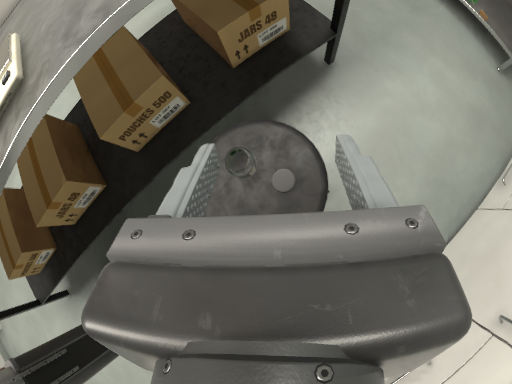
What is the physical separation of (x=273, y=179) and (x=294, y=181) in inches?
1.86

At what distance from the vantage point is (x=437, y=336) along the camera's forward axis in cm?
3.9

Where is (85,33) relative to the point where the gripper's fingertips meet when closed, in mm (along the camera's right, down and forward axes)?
(-294, -234, 117)

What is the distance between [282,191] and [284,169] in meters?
0.050

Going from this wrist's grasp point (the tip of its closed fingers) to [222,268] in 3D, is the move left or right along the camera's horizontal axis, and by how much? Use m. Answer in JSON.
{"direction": "left", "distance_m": 0.022}

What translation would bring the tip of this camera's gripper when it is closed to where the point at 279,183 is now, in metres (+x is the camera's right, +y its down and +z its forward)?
(0.039, 0.008, 0.388)

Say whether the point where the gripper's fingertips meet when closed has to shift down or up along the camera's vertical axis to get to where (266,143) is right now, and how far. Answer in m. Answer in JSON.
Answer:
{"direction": "up", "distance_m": 0.087}

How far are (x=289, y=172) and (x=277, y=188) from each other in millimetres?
45

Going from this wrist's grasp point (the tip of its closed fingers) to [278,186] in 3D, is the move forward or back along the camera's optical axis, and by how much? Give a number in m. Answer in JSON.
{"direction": "forward", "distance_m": 0.388}

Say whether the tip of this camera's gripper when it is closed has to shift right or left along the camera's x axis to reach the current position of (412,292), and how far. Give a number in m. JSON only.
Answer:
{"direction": "right", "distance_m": 0.025}

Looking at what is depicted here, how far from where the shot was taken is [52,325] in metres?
1.317

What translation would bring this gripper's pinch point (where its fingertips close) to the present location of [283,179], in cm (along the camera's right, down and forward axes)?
(4.8, -0.1, 38.7)

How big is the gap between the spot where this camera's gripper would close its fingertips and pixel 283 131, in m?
0.426

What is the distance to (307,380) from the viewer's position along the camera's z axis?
3.3 cm

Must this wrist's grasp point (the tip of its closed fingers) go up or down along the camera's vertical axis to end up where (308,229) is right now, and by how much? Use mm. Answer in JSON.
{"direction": "down", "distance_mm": 38}

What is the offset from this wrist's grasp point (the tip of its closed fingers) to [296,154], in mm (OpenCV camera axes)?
(80, -60, 400)

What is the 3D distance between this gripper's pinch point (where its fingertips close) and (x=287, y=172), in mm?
391

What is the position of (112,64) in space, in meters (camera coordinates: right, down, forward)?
(-0.528, -0.469, 0.716)

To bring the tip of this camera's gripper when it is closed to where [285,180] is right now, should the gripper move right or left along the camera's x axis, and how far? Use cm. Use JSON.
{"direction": "right", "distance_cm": 5.3}

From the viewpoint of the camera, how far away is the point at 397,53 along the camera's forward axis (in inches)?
41.84
